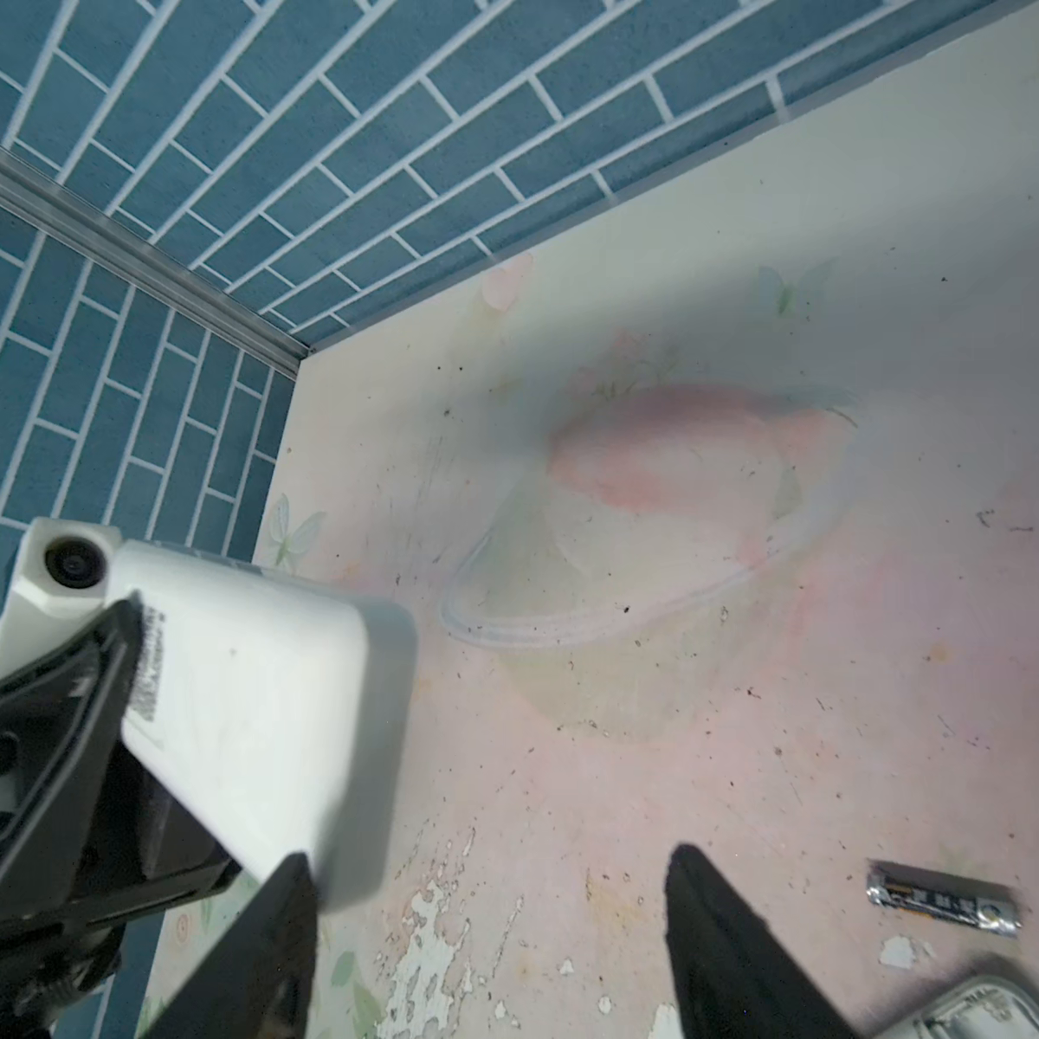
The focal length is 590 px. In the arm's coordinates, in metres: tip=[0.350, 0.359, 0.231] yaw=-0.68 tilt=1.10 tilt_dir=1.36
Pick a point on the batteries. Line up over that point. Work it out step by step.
Batteries: pixel (945, 906)
Where the gripper would land: (825, 860)
Gap right in the picture ≈ 0.037 m
Gap up in the picture ≈ -0.014 m
Picture right, in the arm's axes = (cos(yaw), sin(yaw)) = (cos(-0.68), sin(-0.68)) = (0.778, -0.629)
Picture up, in the arm's axes = (-sin(yaw), cos(yaw)) = (0.629, 0.778)
Move = gap right * picture right + gap up * picture up = 0.037 * (0.778, -0.629) + (-0.014) * (0.629, 0.778) = (0.020, -0.034) m
Goal = tip + move = (0.350, 0.359) + (0.020, -0.034) = (0.370, 0.325) m
Distance to move = sqrt(0.020^2 + (-0.034)^2) = 0.039 m
Lined up before moving (within 0.02 m)? 0.039 >= 0.02, so no
